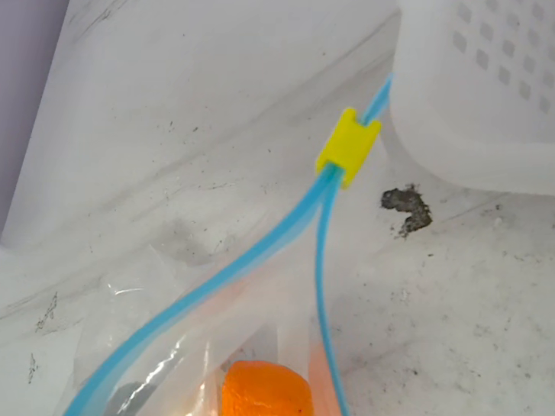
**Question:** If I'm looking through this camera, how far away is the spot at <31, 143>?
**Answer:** About 62.6 centimeters.

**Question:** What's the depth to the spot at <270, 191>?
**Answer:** About 35.7 centimeters.

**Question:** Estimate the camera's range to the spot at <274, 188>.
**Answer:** About 35.7 centimeters.

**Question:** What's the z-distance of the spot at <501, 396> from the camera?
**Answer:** About 24.5 centimeters.

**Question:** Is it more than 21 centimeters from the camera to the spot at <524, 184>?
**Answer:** No.

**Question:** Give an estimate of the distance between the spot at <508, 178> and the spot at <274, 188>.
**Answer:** About 20.5 centimeters.

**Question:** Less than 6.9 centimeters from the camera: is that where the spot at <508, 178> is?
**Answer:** No.

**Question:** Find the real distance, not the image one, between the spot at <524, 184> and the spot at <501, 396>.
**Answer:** About 12.1 centimeters.

